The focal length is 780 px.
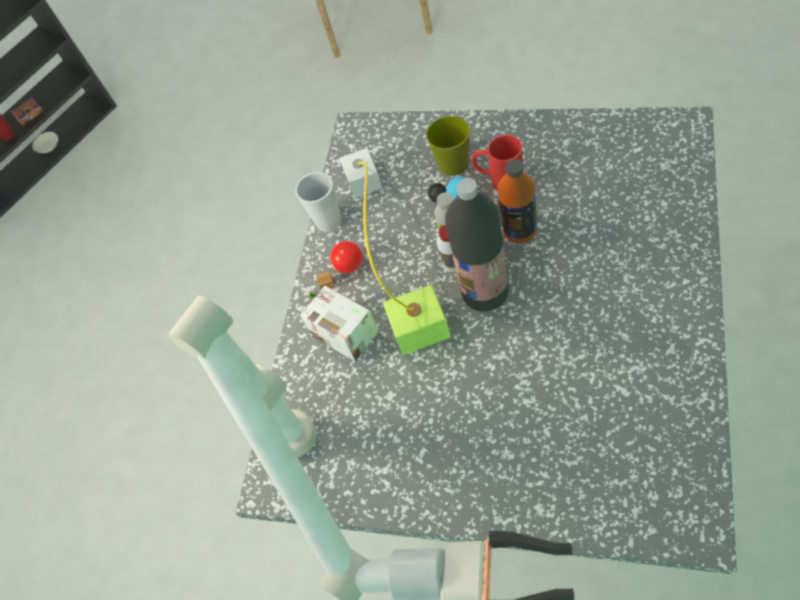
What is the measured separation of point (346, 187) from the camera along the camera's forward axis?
1.649m

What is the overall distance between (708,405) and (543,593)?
45.1 centimetres

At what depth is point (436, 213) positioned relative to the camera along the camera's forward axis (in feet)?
4.781

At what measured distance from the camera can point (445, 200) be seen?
1.431 metres

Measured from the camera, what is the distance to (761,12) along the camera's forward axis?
2.851 m

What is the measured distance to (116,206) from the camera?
9.679 feet

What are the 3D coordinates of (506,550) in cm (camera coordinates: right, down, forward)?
(27.9, 65.6, 205.4)

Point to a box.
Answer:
(340, 323)

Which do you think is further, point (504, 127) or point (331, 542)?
point (504, 127)

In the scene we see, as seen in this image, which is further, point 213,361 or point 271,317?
point 271,317

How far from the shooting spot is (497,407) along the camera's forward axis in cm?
133.7

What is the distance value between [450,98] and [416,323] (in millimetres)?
1746

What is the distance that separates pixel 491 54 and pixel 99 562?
86.94 inches

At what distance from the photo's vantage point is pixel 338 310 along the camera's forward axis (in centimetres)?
139.9

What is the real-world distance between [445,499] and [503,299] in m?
0.378

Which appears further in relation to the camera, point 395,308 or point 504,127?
point 504,127

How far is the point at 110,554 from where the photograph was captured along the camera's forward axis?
2.250m

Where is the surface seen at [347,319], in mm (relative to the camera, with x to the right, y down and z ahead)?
(-93, 34, 1386)

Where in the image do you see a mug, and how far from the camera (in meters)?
(499,151), 1.545 meters
